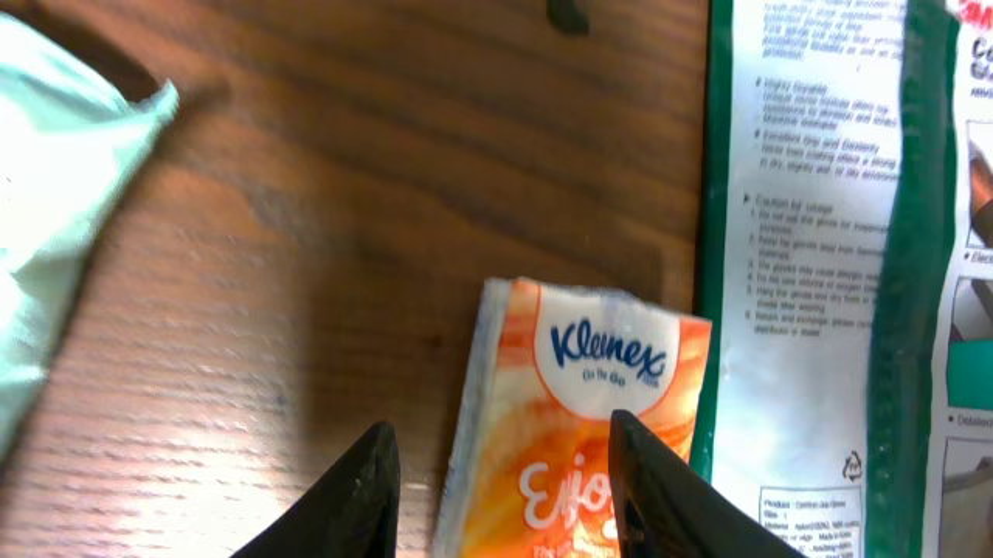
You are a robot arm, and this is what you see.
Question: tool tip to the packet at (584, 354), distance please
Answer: Looks like 28 mm.

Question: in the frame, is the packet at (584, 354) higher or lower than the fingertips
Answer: The packet at (584, 354) is higher in the frame.

